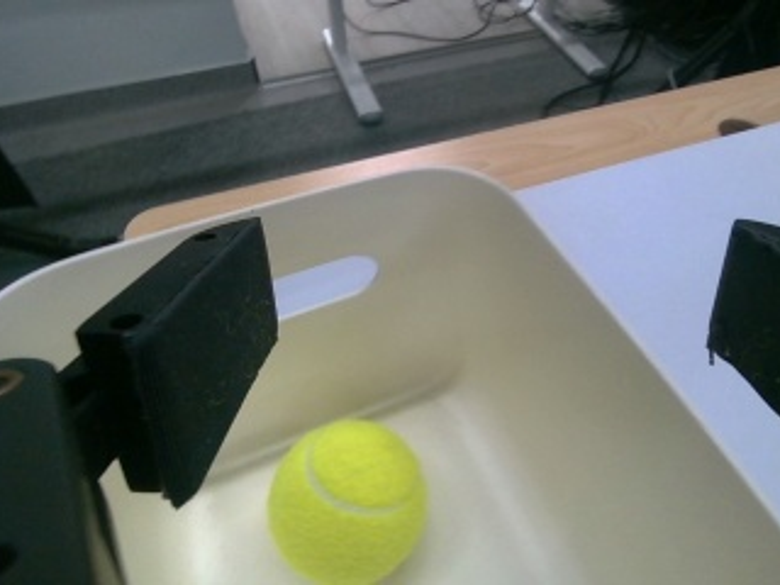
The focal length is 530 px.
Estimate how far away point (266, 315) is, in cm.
9.7
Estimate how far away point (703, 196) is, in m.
0.418
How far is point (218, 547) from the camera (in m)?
0.244
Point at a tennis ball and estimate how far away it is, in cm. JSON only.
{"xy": [347, 496], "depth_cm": 21.1}
